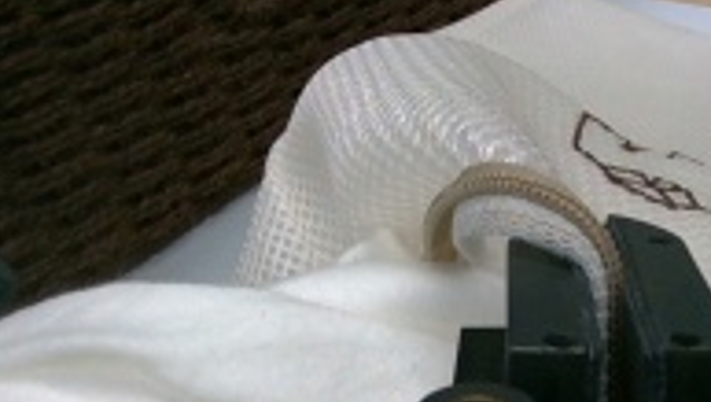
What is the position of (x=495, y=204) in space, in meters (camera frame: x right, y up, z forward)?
(0.022, -0.001, 0.123)

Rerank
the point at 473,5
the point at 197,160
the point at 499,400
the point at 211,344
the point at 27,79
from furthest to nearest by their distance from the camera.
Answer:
the point at 473,5 → the point at 197,160 → the point at 27,79 → the point at 211,344 → the point at 499,400

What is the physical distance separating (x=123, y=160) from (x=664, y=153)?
19.6 centimetres

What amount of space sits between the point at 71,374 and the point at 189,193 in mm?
177

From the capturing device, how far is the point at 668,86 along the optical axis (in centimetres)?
32.7

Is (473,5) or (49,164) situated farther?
(473,5)

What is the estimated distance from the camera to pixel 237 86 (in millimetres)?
329

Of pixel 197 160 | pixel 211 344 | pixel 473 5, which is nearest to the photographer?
pixel 211 344

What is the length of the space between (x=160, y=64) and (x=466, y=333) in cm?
23.2

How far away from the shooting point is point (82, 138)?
0.956ft

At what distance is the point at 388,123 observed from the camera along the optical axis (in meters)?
0.176

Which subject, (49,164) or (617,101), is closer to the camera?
(49,164)

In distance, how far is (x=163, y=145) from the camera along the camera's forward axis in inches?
12.31

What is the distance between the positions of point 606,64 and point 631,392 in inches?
11.50

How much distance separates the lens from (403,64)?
0.617 feet

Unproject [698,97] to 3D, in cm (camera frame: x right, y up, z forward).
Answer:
(14.3, 4.4, 31.7)

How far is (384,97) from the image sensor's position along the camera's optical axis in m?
0.181

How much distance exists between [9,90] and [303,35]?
0.379 feet

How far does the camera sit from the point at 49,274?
0.296 metres

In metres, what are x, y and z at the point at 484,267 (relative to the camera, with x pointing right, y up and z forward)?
(0.023, -0.012, 0.142)

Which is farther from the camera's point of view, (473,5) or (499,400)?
(473,5)

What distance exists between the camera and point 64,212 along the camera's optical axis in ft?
0.965

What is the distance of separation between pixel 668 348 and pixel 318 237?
123 millimetres
